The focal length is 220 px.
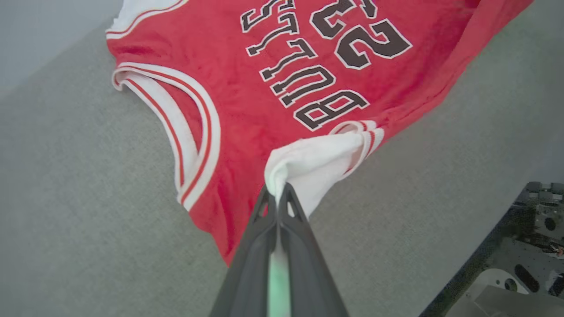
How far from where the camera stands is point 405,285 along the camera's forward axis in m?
0.191

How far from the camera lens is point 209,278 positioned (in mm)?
196

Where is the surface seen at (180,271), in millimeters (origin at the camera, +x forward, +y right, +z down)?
(198, -92, 110)

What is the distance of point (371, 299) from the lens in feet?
0.624

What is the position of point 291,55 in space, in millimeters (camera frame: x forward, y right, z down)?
(231, 12, -104)

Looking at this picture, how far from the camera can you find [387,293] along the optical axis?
19.1 cm

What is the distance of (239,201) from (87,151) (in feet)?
0.648

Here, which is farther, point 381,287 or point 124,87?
point 124,87

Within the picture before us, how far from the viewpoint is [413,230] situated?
0.660 ft

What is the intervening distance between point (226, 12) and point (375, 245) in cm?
29.3

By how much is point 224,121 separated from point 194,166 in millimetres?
51

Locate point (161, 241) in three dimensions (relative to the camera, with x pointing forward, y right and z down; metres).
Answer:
(0.206, -0.115, 0.085)

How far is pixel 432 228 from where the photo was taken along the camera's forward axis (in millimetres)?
201

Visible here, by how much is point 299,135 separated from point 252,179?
62 mm

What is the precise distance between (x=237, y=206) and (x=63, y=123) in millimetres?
242

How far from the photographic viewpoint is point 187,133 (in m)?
0.210

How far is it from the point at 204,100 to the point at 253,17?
0.115 meters

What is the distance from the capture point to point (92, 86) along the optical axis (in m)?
0.256

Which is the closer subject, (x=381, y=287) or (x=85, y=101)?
(x=381, y=287)

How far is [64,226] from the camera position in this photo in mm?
222
